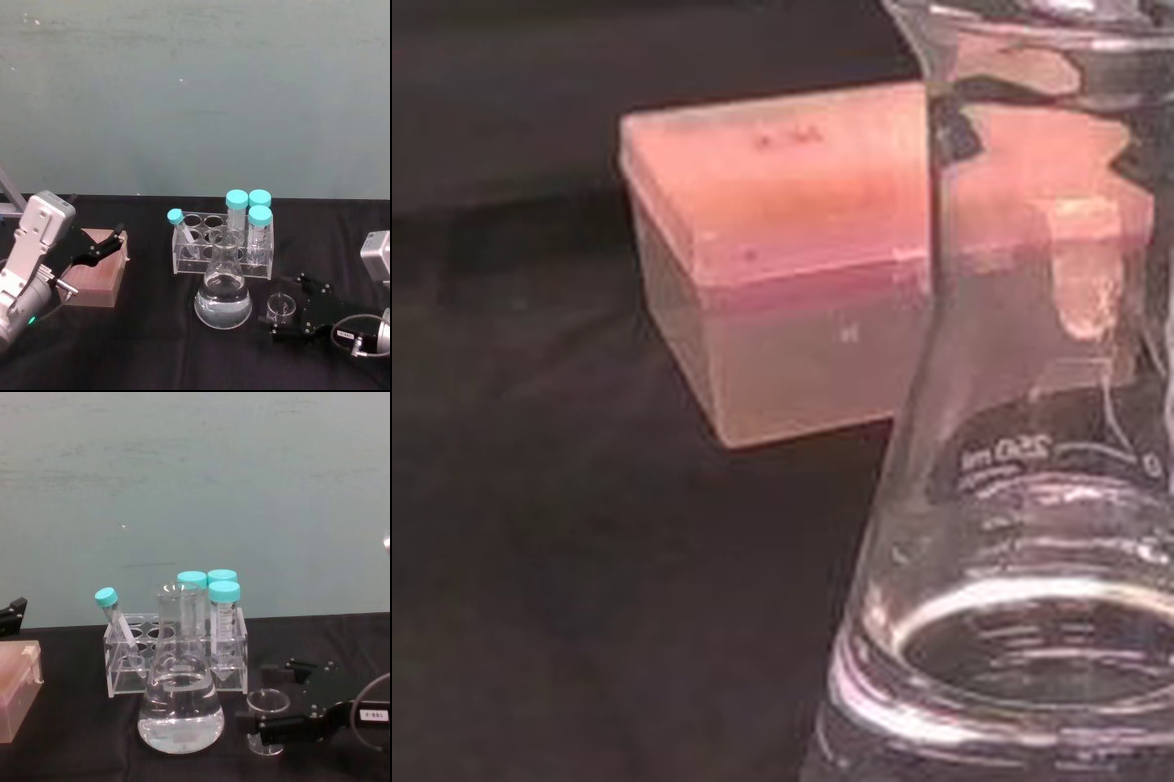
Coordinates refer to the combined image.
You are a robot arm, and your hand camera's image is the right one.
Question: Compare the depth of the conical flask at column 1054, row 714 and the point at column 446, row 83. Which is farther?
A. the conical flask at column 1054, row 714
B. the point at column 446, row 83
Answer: B.

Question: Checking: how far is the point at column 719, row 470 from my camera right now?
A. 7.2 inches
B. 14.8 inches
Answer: B.

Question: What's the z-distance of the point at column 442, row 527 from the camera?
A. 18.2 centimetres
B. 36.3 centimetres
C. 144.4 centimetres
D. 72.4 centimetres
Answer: B.

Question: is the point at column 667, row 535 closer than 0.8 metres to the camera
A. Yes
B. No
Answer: A.

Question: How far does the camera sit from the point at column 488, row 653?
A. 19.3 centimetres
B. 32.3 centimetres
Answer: B.

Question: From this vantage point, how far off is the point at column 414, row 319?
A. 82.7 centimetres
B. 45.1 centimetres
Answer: B.

